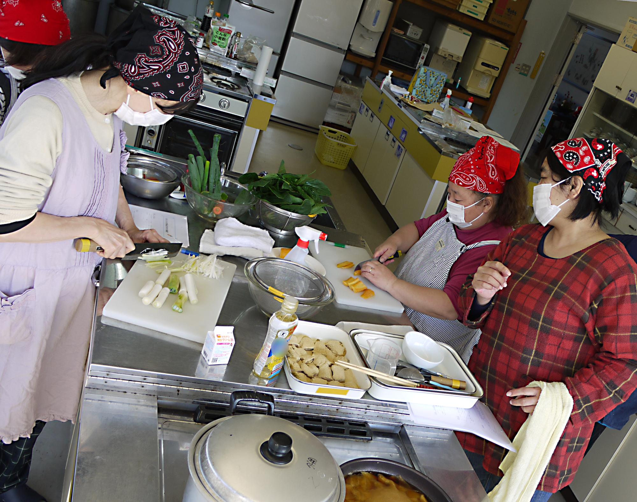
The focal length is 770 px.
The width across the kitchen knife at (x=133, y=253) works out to 4 cm.
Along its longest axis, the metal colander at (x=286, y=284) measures 24 cm.
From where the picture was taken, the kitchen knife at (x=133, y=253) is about 199 cm away.
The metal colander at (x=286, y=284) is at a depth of 206 cm.
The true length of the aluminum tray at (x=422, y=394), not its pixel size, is 33 cm.
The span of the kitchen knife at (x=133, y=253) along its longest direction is 27 cm.
